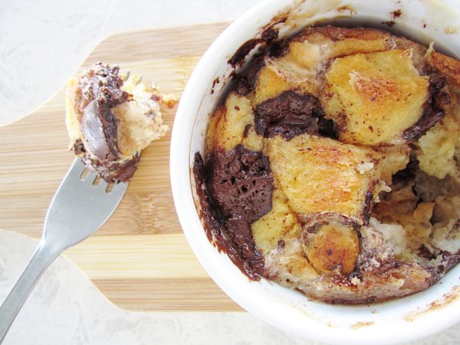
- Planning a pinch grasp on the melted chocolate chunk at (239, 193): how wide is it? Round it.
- 2 centimetres.
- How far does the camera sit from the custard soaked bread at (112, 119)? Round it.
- 23 centimetres.
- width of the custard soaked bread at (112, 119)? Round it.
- 3 centimetres.
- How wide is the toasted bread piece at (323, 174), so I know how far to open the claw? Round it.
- 2 centimetres.
